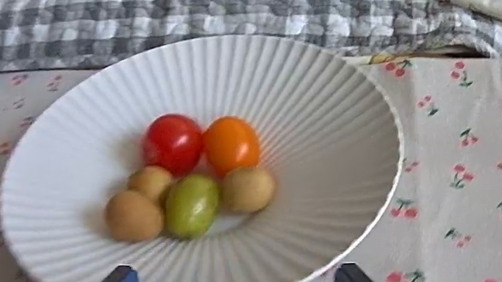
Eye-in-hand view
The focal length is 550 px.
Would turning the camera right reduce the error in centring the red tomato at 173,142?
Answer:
No.
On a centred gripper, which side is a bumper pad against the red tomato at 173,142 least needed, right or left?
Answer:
Right.
